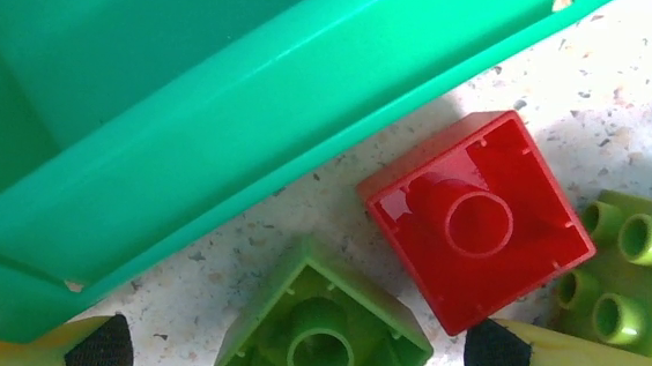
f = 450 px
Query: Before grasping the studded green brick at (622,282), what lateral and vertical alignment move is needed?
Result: You'd go 6.3 cm right and 1.5 cm up.
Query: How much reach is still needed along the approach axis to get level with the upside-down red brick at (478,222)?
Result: 0.9 cm forward.
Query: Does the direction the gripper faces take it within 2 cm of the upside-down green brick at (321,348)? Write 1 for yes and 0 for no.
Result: 1
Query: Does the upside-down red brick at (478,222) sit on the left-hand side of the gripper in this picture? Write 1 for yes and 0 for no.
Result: 0
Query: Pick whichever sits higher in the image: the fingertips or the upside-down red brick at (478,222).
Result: In the image, the upside-down red brick at (478,222) appears higher than the fingertips.
